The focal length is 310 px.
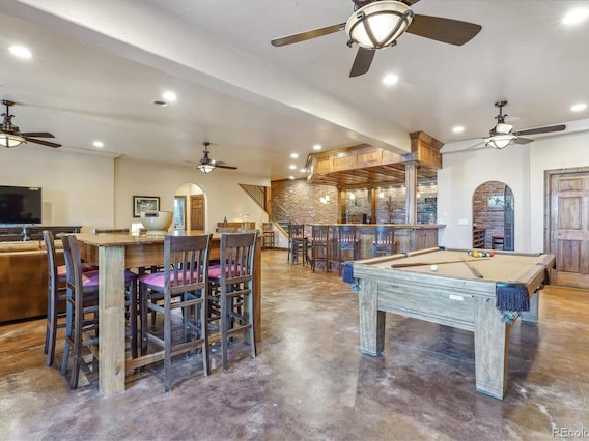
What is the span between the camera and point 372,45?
2.04 m

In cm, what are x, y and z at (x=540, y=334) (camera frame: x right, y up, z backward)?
(260, -121, -335)

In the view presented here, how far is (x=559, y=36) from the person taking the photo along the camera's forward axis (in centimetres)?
284

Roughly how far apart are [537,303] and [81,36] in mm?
5040

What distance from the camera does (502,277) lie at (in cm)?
230

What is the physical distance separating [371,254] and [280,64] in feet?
14.3

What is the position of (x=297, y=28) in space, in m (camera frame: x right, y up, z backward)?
(0.02, 1.66, -2.69)

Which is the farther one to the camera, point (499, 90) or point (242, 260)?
point (499, 90)

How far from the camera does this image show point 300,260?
912 centimetres

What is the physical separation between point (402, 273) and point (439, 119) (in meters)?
3.75

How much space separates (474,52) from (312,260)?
4.95 meters

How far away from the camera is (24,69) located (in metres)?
3.24

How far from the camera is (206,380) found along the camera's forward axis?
92.3 inches

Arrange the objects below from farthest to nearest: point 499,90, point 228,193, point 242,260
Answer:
point 228,193 → point 499,90 → point 242,260

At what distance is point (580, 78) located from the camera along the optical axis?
12.2 ft

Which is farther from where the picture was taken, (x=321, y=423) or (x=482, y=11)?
(x=482, y=11)

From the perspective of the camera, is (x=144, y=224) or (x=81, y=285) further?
(x=144, y=224)

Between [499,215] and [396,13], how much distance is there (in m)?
9.21

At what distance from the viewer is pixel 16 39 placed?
2.68m

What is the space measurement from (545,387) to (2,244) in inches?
212

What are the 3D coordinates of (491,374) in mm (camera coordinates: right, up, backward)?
(1351, -1061, -2179)

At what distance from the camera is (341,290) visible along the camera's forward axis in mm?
5294

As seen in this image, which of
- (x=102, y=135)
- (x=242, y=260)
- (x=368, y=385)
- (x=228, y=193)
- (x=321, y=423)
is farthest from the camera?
(x=228, y=193)
